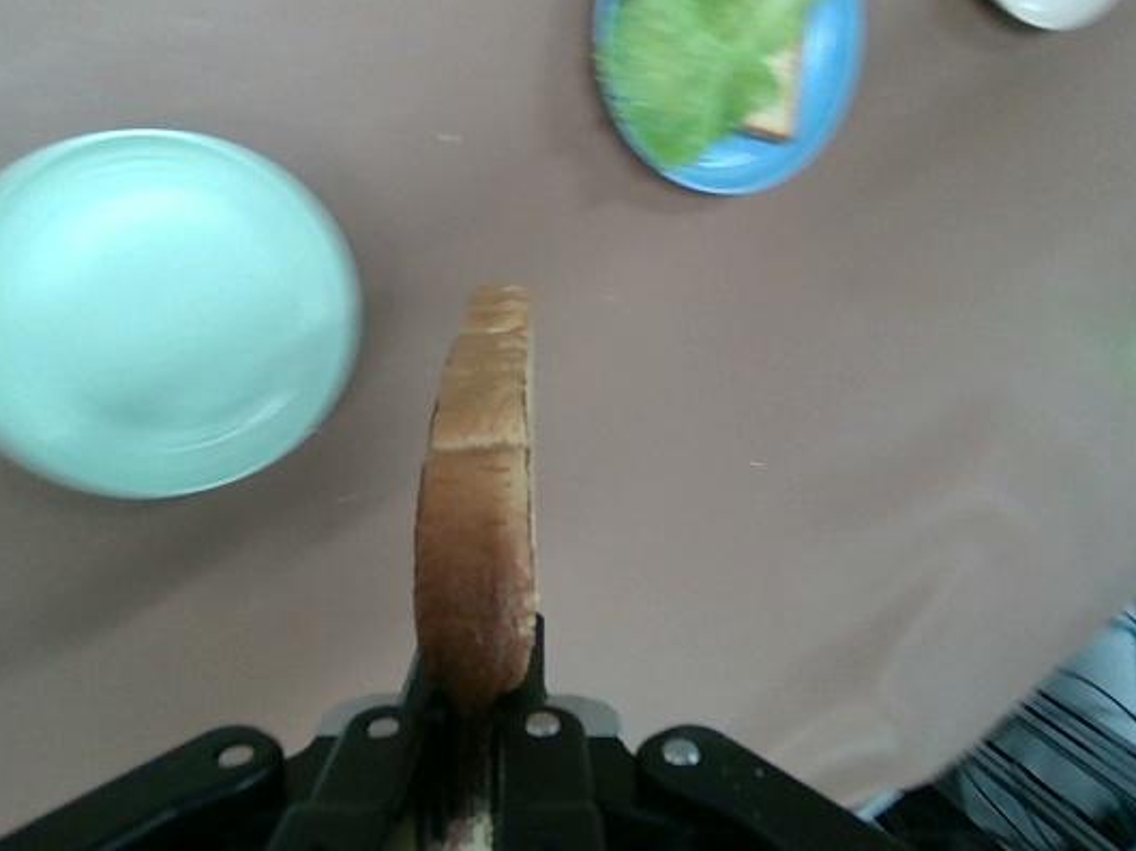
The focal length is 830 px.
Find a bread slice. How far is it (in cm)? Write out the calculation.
Location: (472, 541)
Endpoints: (419, 501), (532, 501)
Span in the image = 532 − 419 = 113 px
Physical span ≈ 1.8 cm
Depth = focal length × physical span / span in the image = 830 × 1.8 / 113 = 13.2 cm
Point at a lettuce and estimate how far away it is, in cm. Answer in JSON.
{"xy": [686, 73], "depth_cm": 50.7}
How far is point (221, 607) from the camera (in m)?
0.522
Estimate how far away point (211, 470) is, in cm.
48.1
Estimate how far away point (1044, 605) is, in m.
0.866
